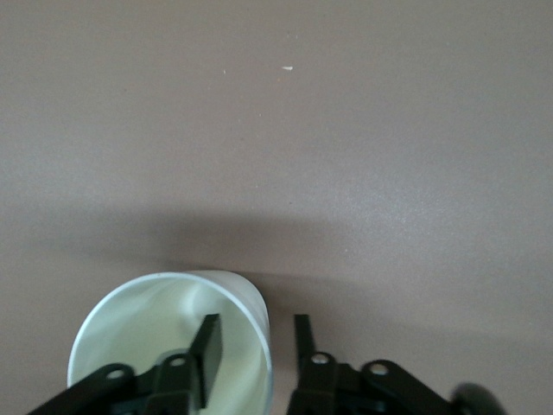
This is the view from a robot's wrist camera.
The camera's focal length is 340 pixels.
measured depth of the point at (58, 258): 0.21 m
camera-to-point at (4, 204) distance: 0.21 m
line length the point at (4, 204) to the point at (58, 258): 0.05 m
